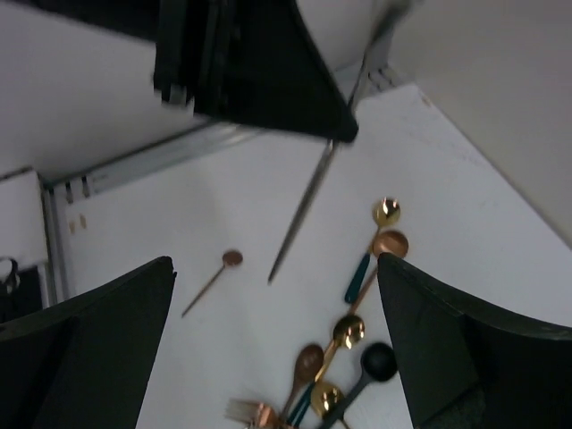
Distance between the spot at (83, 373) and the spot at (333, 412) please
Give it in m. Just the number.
0.397

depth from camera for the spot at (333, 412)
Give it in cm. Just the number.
41.5

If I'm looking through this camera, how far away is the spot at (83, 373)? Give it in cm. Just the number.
8.3

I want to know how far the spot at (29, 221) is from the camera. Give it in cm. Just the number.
57.8

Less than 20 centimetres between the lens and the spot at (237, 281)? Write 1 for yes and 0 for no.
0

